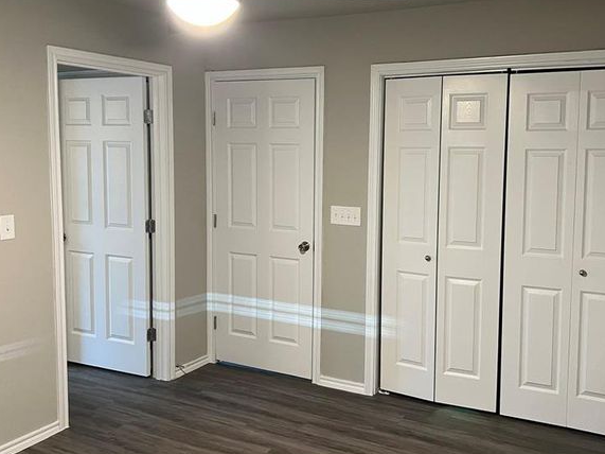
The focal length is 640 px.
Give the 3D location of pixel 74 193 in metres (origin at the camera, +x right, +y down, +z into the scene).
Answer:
(-1.55, -0.23, 4.41)

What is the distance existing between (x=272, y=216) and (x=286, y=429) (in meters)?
1.38

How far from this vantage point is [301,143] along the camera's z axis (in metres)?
4.13

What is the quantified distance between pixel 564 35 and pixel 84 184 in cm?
313

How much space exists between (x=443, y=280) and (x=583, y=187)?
37.6 inches

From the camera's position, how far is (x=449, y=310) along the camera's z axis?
12.4 ft

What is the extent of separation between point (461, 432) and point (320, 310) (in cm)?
116

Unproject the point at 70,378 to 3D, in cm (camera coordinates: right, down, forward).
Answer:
(-154, 100, 436)

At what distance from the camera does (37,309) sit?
3401 mm

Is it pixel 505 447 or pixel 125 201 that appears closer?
pixel 505 447

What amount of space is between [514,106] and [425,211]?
0.79 meters

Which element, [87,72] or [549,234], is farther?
[87,72]

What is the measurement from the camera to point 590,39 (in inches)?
126

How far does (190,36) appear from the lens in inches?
167

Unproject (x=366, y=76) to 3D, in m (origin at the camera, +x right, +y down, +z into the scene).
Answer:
(0.39, -0.92, 3.86)

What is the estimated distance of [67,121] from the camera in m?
4.34

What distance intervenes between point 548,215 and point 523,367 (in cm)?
88

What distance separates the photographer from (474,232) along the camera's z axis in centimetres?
366

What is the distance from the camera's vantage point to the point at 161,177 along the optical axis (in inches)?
163

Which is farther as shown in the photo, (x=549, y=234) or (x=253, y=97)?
(x=253, y=97)

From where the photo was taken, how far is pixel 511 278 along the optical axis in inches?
141
